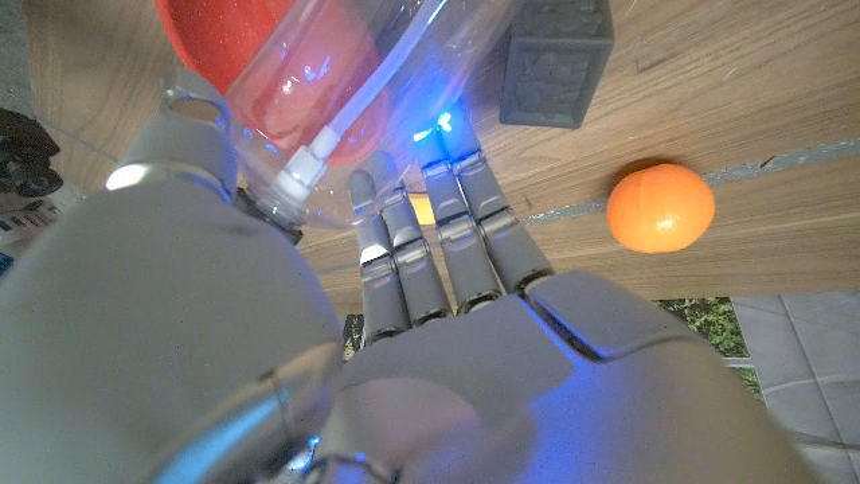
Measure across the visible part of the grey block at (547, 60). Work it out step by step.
True span ~ 5.3 cm
Opposite edges: (508, 55), (602, 68)
Span in pixels = sqrt((602 - 508)**2 + (68 - 55)**2) = 95 px
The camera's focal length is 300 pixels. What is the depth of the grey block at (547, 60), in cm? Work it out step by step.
Depth = focal length * true span / span in pixels = 300 * 5.3 / 95 = 16.7 cm
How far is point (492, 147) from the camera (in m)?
0.301
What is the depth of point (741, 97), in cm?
21.7
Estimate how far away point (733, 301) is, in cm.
42.8
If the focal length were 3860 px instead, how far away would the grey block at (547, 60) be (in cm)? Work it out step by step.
Depth = focal length * true span / span in pixels = 3860 * 5.3 / 95 = 215.3 cm
